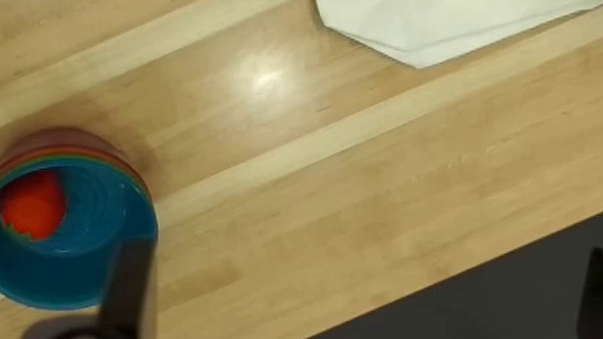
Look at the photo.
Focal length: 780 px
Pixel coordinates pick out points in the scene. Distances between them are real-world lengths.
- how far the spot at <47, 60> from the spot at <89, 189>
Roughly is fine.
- 4 inches
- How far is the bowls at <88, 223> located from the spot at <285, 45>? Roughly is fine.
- 8 inches
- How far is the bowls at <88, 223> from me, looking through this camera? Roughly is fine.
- 22 inches
